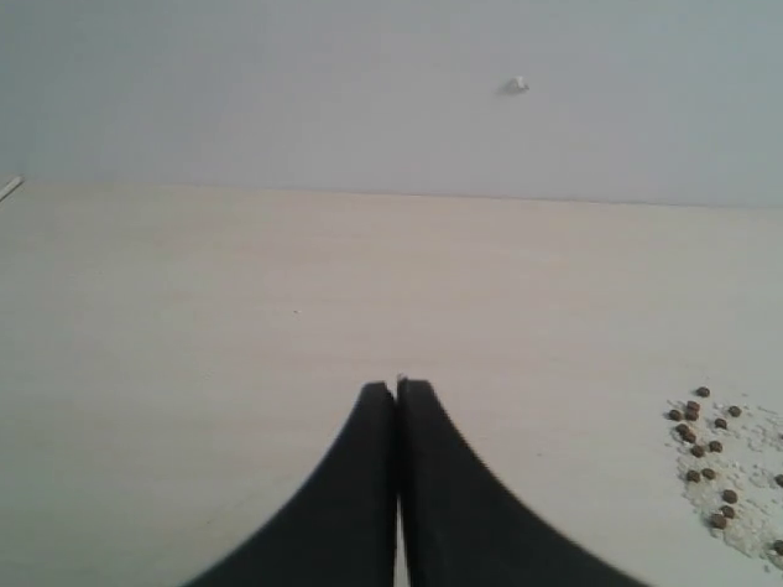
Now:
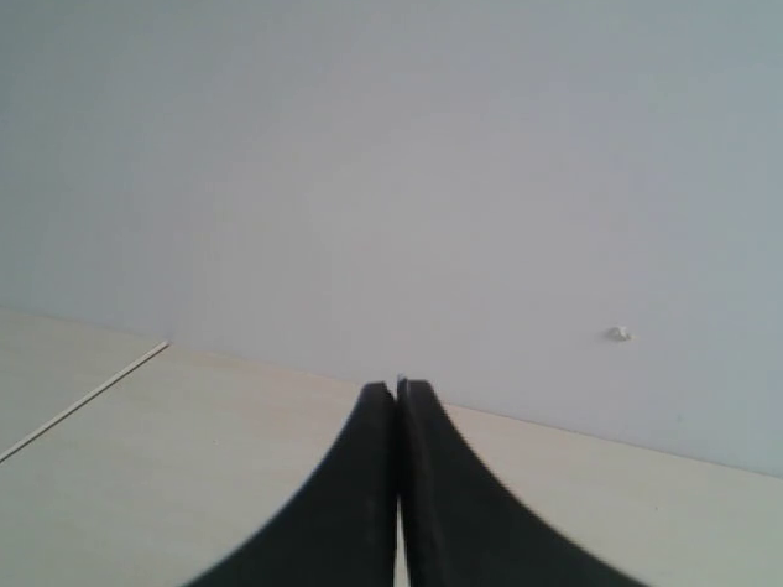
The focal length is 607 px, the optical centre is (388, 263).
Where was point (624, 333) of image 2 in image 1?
[521, 83]
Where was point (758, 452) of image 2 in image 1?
[659, 185]
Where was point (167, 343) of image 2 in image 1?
[20, 180]
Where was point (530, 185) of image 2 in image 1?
out of view
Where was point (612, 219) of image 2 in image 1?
out of view
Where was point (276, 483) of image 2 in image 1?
[169, 305]
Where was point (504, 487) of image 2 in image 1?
on the gripper
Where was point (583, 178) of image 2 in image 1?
out of view
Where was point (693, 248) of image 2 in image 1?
out of view
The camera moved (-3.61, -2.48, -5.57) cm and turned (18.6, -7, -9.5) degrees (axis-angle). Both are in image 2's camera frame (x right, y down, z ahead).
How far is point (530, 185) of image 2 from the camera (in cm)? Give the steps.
Match in image 1: out of view, so can't triangulate
Estimated depth ≈ 63.4 cm
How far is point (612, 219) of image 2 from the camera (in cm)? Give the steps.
Match in image 1: out of view, so can't triangulate
Estimated depth ≈ 62.8 cm
